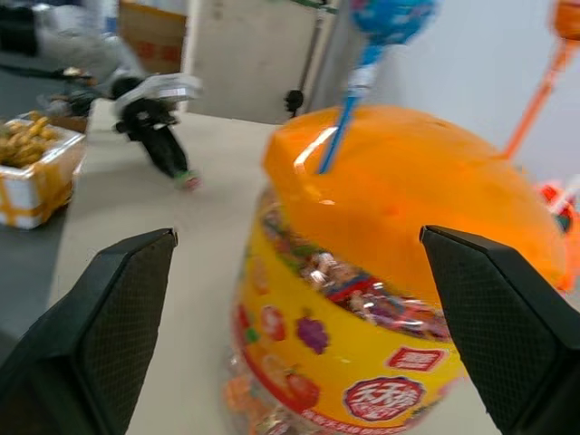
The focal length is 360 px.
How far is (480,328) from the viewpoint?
75 millimetres

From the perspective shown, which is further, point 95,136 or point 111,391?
point 95,136

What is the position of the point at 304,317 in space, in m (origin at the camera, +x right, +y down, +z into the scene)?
(0.009, 0.043, 0.152)

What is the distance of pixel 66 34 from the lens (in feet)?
1.28

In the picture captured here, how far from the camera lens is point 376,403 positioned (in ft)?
0.52

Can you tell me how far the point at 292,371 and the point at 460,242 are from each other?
11.2cm

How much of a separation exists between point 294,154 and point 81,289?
9.8cm

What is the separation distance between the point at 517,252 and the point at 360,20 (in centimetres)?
8.0

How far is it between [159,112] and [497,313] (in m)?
0.43

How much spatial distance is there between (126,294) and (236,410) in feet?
0.61

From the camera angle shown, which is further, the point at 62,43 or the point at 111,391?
the point at 62,43

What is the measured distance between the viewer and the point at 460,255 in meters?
0.08

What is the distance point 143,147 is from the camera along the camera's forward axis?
1.455 feet

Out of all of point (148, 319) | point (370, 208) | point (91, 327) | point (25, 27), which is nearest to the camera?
point (91, 327)

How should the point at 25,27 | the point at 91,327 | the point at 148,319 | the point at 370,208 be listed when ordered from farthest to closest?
1. the point at 25,27
2. the point at 370,208
3. the point at 148,319
4. the point at 91,327

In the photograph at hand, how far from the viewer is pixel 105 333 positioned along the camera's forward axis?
6.2 centimetres

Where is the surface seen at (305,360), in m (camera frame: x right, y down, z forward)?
(0.009, 0.064, 0.159)

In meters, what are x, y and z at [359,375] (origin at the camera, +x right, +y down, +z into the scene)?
(0.032, 0.067, 0.150)

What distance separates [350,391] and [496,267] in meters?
0.11

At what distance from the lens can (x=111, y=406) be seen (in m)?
0.06

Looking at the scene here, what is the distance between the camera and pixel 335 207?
131 millimetres

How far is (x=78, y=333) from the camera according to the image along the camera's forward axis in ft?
0.19

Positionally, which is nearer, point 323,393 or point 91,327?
point 91,327
